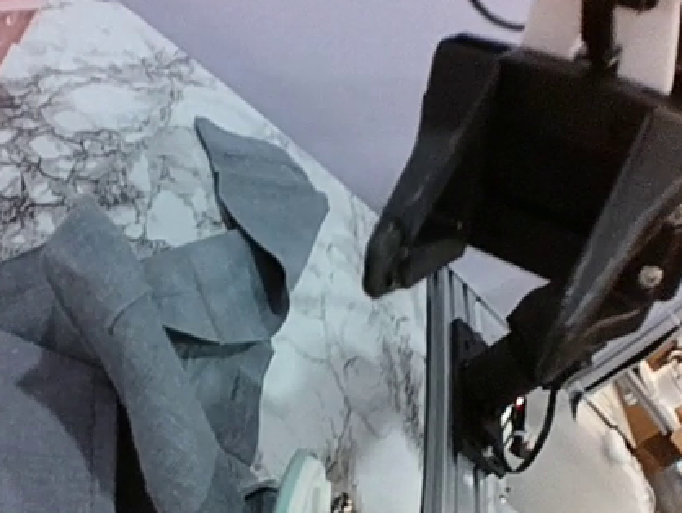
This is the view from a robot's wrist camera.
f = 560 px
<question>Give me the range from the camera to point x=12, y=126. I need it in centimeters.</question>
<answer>30.3 cm.</answer>
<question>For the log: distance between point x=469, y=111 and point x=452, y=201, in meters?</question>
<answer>0.029 m.</answer>
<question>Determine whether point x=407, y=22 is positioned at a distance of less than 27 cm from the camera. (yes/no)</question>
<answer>No.</answer>
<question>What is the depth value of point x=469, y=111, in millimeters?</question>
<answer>139 mm.</answer>
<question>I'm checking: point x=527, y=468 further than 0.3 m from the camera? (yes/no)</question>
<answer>Yes.</answer>
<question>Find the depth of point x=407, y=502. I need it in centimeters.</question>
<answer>34.2 cm.</answer>
